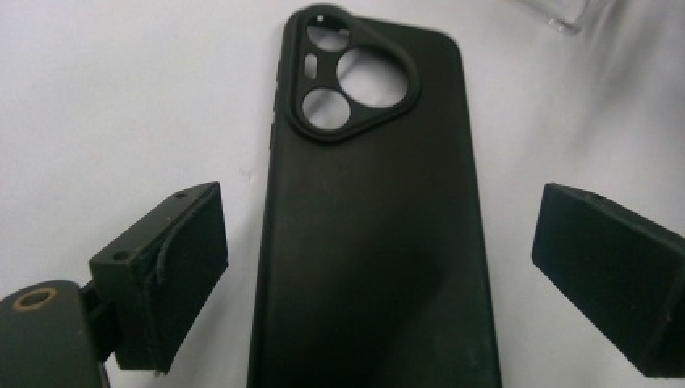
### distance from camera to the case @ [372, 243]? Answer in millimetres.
115 mm.

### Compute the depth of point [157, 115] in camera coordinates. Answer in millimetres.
127 mm.

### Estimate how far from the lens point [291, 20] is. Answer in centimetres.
14.2 cm.

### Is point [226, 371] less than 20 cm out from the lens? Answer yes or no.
Yes.

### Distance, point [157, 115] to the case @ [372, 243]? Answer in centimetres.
9.0 cm.

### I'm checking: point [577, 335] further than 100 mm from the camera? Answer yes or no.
Yes.

